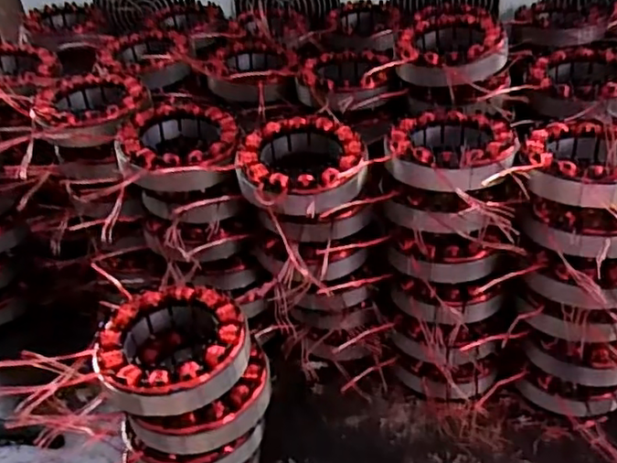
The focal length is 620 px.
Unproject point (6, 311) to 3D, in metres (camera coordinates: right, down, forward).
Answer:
(-0.259, 0.069, 0.543)

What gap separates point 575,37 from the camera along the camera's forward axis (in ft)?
1.87

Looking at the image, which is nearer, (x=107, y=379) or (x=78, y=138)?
(x=107, y=379)

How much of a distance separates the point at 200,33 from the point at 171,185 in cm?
23.5

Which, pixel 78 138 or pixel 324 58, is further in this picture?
pixel 324 58

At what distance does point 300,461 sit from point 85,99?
0.33 meters

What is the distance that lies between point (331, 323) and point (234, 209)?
0.370 ft

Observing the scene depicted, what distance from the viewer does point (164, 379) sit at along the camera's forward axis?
33.8cm

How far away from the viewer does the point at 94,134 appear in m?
0.44

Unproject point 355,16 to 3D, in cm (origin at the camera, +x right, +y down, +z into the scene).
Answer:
(4.9, -22.6, 65.3)

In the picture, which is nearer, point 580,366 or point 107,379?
point 107,379

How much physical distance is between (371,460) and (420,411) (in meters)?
0.06

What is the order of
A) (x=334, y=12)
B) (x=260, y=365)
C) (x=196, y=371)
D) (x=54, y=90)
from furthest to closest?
(x=334, y=12) → (x=54, y=90) → (x=260, y=365) → (x=196, y=371)

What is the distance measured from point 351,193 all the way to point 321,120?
66 mm

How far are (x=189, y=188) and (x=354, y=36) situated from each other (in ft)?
0.88

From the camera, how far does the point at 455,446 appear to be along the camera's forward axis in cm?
42.9

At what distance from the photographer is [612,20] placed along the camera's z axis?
0.57 m

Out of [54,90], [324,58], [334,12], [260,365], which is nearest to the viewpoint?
[260,365]

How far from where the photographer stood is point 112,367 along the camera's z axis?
34.5 centimetres

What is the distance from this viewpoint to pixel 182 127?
18.40 inches

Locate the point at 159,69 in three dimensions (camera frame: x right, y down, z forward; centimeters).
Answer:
(-12.8, -14.0, 53.8)

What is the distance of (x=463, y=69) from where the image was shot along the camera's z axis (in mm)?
456

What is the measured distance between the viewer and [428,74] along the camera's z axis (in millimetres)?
467
